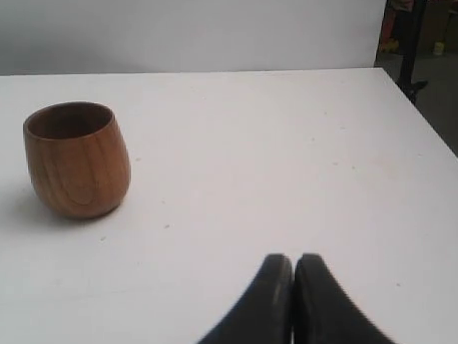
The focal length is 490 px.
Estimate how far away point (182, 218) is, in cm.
42.2
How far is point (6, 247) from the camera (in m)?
0.382
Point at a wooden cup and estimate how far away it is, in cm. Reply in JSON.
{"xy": [76, 149], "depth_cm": 37.5}
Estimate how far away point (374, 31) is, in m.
0.717
